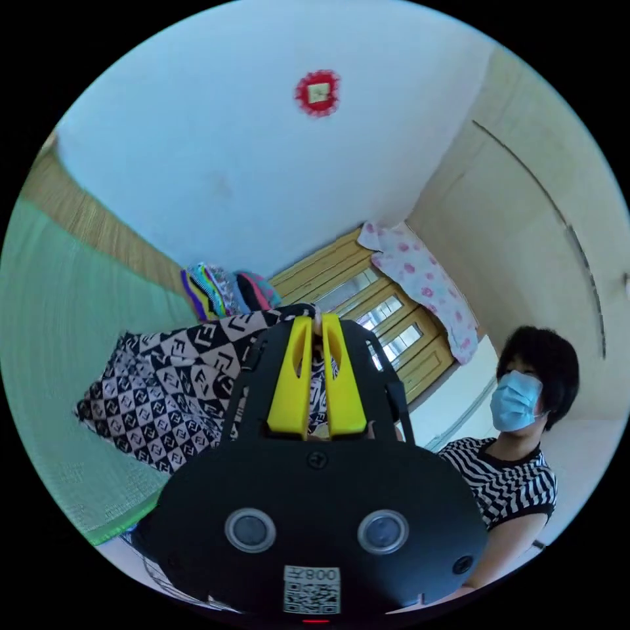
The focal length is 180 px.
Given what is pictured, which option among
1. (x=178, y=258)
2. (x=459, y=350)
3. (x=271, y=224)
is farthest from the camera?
(x=459, y=350)

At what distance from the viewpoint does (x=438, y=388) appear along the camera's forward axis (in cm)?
181.4

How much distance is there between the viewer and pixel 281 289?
6.678 ft

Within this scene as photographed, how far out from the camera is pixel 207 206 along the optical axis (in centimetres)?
84.2

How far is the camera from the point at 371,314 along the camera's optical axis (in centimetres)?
205.7

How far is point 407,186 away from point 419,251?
3.011 feet

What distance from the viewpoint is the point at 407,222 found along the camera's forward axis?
115.77 inches

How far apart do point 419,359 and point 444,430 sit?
975mm

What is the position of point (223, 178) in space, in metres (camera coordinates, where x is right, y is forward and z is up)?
(-0.536, 0.753, 0.790)

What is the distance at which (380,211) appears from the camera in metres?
2.20

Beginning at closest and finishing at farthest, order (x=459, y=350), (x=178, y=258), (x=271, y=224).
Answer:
(x=178, y=258) → (x=271, y=224) → (x=459, y=350)

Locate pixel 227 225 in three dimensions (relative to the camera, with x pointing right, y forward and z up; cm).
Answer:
(-63.8, 107.5, 65.6)

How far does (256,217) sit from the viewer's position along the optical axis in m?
1.19

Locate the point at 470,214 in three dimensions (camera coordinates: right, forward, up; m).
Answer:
(2.092, 1.784, 1.477)

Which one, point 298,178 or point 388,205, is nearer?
point 298,178

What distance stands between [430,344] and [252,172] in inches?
94.69

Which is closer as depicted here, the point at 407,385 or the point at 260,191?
the point at 260,191

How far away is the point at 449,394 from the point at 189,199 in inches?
115.81

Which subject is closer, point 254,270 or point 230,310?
point 230,310

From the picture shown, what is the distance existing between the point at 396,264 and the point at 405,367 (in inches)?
48.15

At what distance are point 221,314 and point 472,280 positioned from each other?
347.2cm

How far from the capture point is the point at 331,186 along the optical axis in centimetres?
134.0

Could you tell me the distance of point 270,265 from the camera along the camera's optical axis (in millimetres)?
1881
